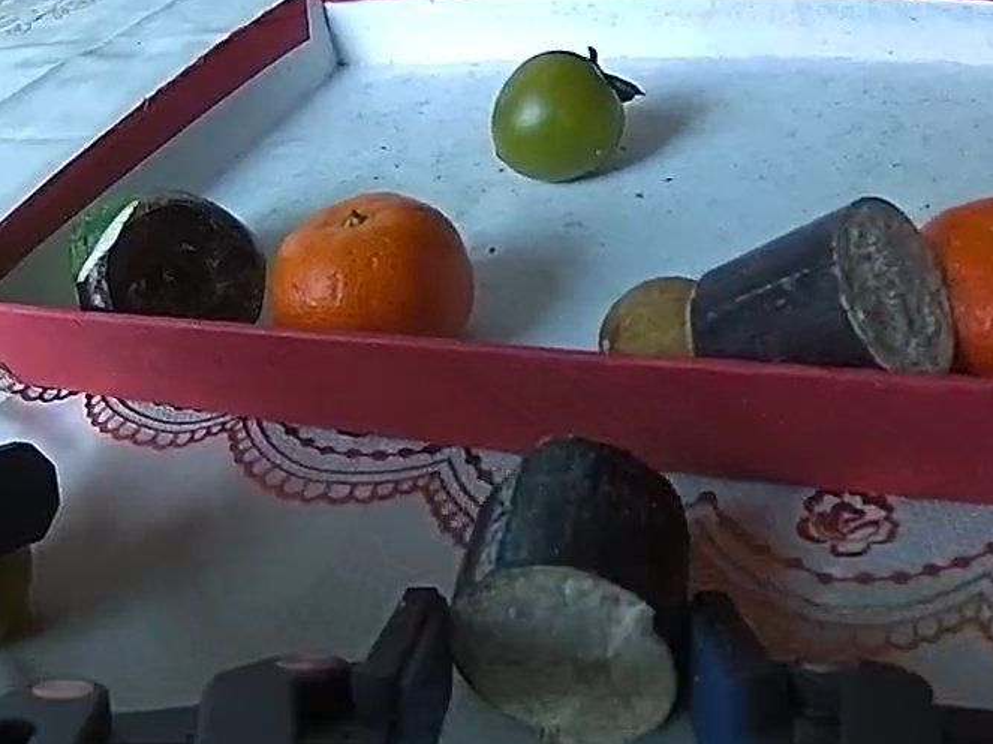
For which would a laser rangefinder at the camera measure a longer light flight time: the dark sugarcane chunk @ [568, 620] or the green tomato @ [560, 107]? Answer: the green tomato
Which of the green tomato @ [560, 107] or the dark sugarcane chunk could the wrist camera touch with a shorter straight move? Answer: the dark sugarcane chunk
